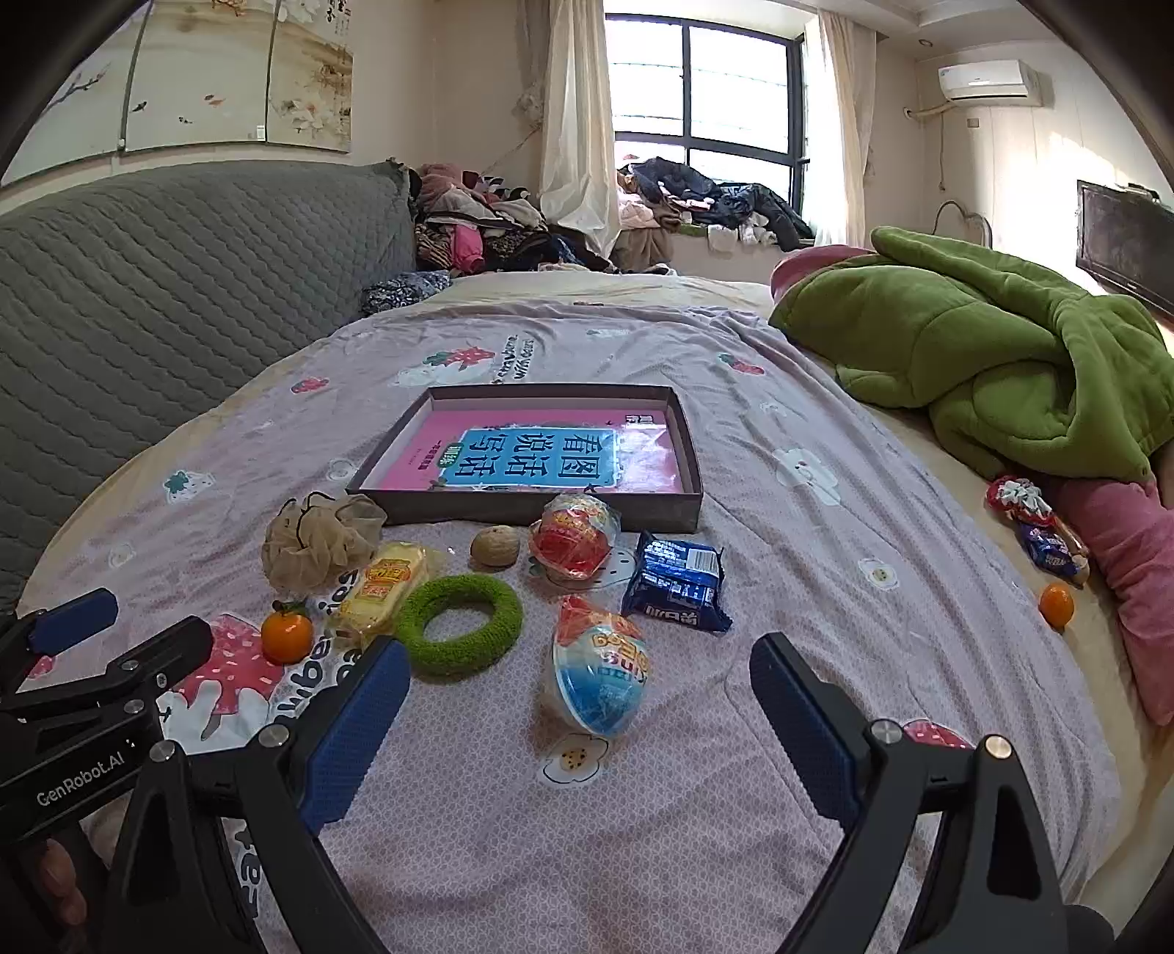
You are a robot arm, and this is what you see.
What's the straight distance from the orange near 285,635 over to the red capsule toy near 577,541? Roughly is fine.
The direct distance between the orange and the red capsule toy near 577,541 works out to 200mm.

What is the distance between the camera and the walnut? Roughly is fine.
Looking through the camera, the walnut is about 302mm away.

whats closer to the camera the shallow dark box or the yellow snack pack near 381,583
In the depth comparison of the shallow dark box and the yellow snack pack near 381,583, the closer one is the yellow snack pack.

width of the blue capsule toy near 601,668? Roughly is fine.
The real width of the blue capsule toy near 601,668 is roughly 45mm.

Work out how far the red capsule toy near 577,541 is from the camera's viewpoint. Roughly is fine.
In this image, the depth of the red capsule toy near 577,541 is roughly 278mm.

